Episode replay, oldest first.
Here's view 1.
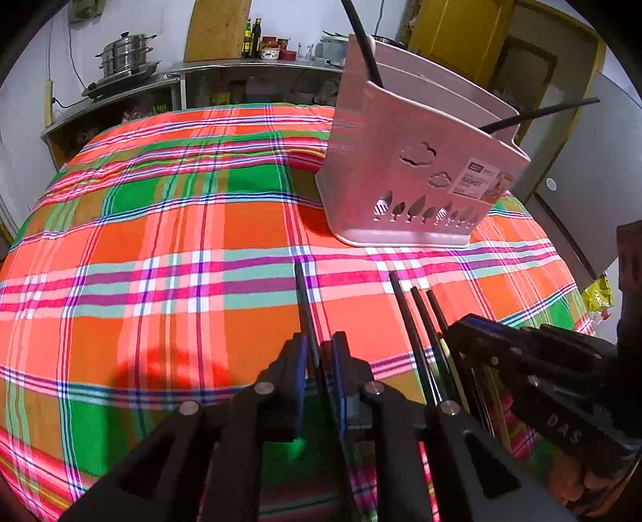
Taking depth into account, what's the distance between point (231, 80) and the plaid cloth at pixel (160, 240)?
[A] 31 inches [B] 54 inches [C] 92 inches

[B]

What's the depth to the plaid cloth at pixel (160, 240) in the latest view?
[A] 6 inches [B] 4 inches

[A]

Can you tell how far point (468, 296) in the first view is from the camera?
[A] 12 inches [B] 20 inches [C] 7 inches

[C]

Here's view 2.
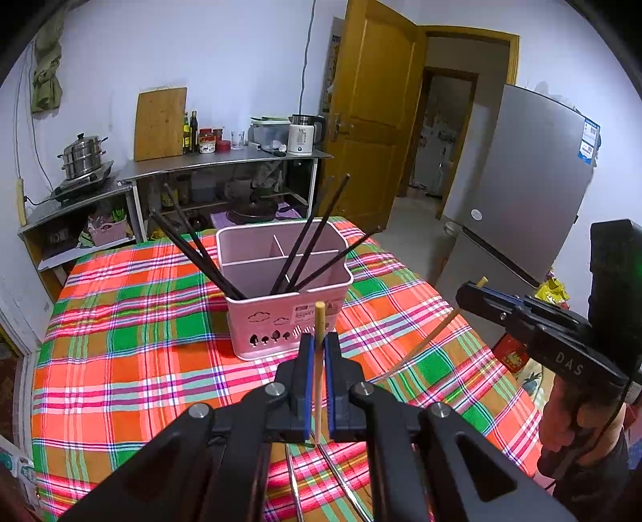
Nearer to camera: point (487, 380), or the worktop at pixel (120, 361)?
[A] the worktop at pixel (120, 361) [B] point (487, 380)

[A]

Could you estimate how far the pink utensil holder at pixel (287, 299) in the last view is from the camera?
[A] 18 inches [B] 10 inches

[B]

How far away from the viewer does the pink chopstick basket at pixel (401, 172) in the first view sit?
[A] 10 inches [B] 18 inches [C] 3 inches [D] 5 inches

[D]

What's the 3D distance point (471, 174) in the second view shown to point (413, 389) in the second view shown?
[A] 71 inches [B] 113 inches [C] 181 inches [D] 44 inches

[B]

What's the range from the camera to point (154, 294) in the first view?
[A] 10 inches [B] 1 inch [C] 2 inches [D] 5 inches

[D]

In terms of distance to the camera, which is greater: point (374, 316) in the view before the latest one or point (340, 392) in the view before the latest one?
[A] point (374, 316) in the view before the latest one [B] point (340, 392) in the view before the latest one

[A]

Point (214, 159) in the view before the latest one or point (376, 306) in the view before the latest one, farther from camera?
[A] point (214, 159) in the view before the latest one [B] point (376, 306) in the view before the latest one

[A]

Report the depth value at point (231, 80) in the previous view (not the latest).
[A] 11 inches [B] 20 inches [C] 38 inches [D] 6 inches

[C]

